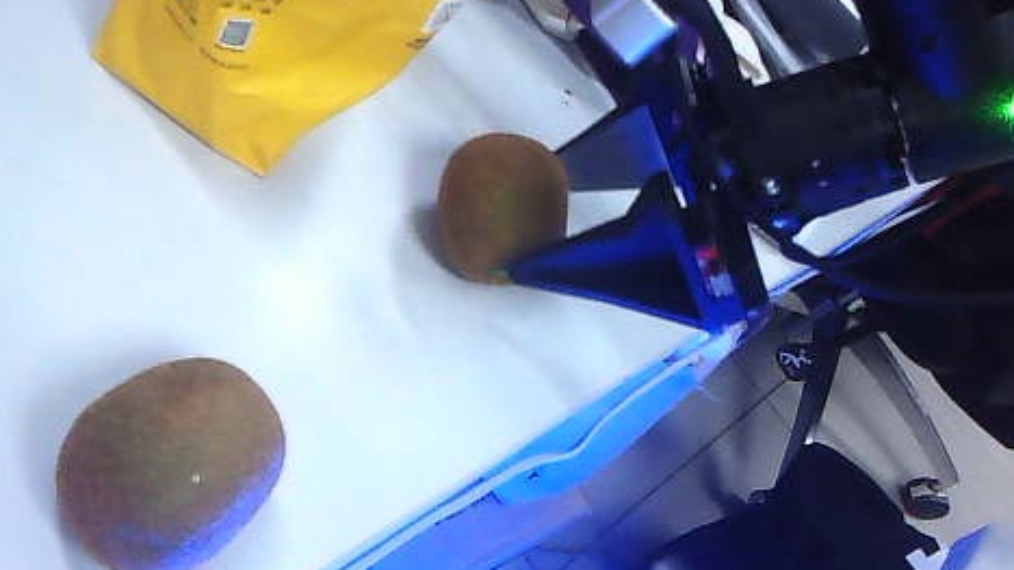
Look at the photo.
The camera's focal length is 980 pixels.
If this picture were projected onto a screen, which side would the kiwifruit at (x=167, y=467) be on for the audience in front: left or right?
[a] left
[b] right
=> a
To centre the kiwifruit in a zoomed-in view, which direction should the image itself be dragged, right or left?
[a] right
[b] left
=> a
